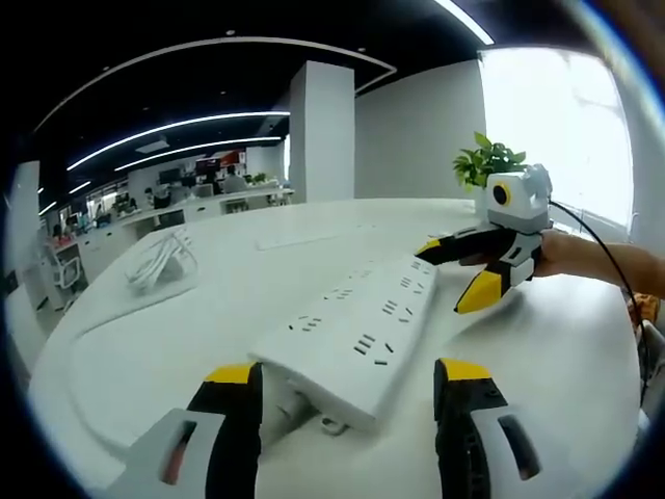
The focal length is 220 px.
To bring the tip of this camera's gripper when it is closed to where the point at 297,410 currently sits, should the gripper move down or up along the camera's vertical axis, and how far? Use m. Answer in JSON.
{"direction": "down", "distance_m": 0.034}

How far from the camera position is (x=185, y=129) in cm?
326.3

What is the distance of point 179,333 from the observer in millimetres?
159

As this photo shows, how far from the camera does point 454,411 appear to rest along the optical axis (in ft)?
0.192

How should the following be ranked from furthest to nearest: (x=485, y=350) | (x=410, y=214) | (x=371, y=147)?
(x=371, y=147) > (x=410, y=214) > (x=485, y=350)

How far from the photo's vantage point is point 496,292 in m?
0.151

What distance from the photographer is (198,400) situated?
5.9 cm

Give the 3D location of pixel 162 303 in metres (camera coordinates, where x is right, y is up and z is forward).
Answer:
(-0.226, -0.053, 0.203)

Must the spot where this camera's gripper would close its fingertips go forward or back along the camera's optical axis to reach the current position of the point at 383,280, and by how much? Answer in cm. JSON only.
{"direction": "forward", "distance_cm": 5.8}

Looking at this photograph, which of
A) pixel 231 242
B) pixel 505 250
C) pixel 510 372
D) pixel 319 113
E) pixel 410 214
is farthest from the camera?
pixel 319 113

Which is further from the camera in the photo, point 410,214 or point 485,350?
point 410,214

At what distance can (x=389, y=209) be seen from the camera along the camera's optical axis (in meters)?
0.784

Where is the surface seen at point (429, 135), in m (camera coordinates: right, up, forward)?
(1.114, 1.604, 2.327)

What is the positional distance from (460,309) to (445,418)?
11.6cm

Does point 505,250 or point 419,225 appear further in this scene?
point 419,225

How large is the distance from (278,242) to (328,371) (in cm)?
36.4

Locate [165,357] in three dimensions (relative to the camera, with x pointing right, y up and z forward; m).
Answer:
(-0.151, -0.082, 0.128)

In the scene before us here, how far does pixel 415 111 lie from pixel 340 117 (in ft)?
3.400

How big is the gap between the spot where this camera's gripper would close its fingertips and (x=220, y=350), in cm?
10.1

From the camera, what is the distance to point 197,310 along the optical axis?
19.9 cm

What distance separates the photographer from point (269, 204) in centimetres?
327.4

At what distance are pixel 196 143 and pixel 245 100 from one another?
1.763m

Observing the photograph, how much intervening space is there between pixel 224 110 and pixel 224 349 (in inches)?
196.01

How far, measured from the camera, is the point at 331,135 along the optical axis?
2.570 meters

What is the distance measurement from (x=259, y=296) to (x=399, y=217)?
516 millimetres

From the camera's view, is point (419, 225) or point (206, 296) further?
point (419, 225)

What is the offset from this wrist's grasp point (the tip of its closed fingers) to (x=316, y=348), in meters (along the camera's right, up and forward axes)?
(-0.011, 0.007, -0.021)
